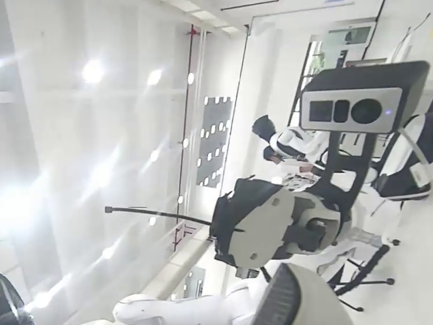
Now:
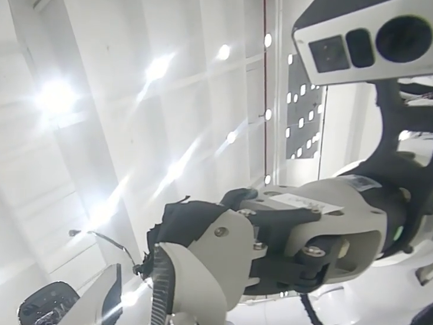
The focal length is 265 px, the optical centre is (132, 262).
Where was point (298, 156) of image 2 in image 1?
[205, 184]
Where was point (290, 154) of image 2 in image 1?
[199, 181]
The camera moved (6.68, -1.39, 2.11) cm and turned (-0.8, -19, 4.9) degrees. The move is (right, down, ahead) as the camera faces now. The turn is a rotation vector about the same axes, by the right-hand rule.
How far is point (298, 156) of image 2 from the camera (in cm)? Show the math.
In image 1: (205, 184)
Lens distortion: small
Without the rotation = (205, 184) rotated by (0.8, 19, -4.9) degrees = (305, 156)
Shift in x = 305 - 298 = 7 px, too small to triangulate
Depth ≈ 595.4 cm
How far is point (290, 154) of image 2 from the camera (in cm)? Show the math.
In image 1: (199, 181)
Lens distortion: small
Without the rotation = (199, 181) rotated by (0.8, 19, -4.9) degrees = (297, 154)
Shift in x = 297 - 290 = 7 px, too small to triangulate
Depth ≈ 595.7 cm
